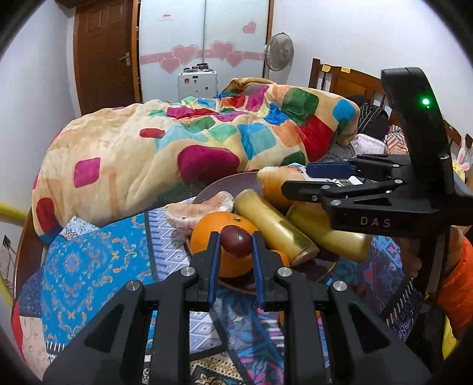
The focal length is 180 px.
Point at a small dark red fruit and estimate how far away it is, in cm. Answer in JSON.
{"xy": [236, 240], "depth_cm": 11.2}
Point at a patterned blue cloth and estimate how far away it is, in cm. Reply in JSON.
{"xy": [97, 261], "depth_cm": 17.1}
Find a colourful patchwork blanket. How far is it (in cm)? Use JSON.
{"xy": [183, 142], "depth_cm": 40.2}
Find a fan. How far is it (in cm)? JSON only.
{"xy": [279, 51], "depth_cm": 129.7}
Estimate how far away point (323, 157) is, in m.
0.600
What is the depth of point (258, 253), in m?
0.095
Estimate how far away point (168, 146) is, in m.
0.396
